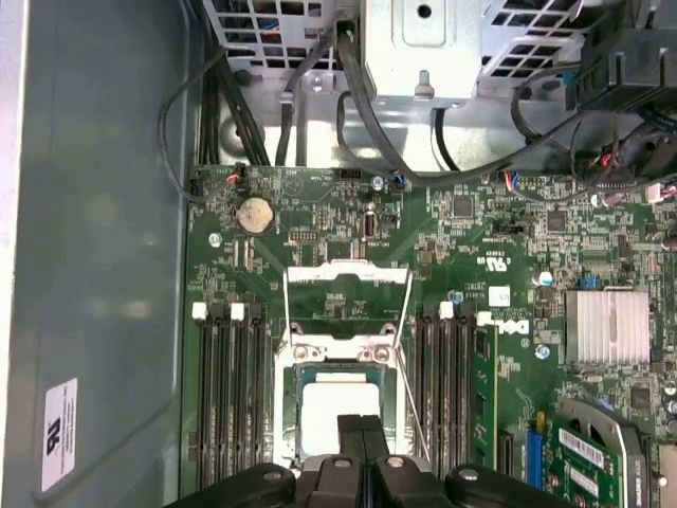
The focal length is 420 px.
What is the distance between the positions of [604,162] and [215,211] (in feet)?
0.769

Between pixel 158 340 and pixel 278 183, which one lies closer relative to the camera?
pixel 158 340

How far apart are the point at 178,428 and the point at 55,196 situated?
16.5 cm

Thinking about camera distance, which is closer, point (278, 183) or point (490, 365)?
point (490, 365)

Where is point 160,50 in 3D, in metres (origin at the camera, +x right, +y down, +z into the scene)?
(-0.087, -0.102, 0.204)

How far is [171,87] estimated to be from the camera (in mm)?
221

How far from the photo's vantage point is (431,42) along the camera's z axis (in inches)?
6.74

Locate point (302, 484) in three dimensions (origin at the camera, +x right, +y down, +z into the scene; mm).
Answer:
(-8, 55, 101)

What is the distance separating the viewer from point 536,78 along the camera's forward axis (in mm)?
248

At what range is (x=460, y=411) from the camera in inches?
9.52

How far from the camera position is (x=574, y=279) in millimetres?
252

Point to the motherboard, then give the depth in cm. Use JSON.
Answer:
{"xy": [476, 243], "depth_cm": 25.1}

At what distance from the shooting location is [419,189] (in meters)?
0.251

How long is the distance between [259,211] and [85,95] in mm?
114

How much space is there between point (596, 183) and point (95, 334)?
0.880 feet

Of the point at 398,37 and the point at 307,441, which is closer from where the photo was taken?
the point at 398,37

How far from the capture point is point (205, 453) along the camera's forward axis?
0.775 feet

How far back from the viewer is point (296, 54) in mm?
241
